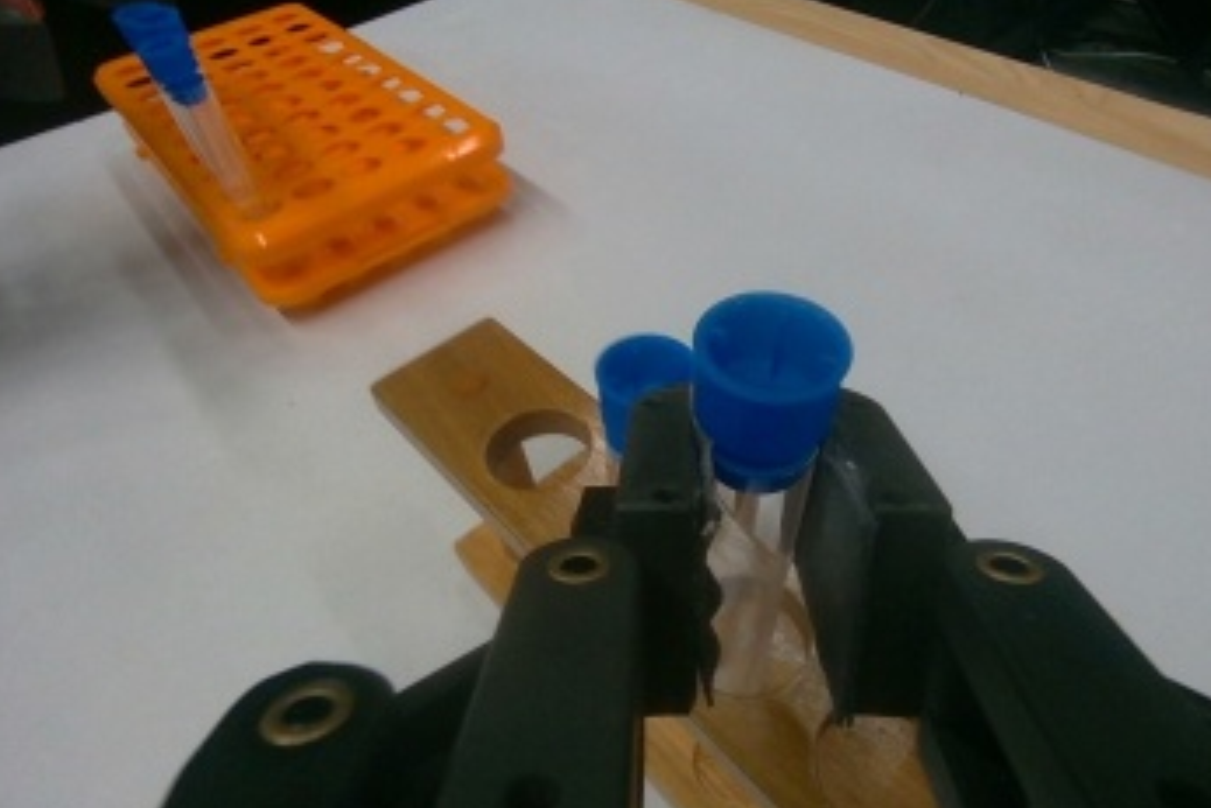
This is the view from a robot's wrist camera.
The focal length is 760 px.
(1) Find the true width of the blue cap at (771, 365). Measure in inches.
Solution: Something like 0.5 inches.
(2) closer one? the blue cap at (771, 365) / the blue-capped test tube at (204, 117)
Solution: Pretty sure it's the blue cap.
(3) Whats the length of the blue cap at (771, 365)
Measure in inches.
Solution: 0.8 inches or so.
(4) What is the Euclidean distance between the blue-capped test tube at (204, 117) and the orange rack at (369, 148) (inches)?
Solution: They're about 2.8 inches apart.
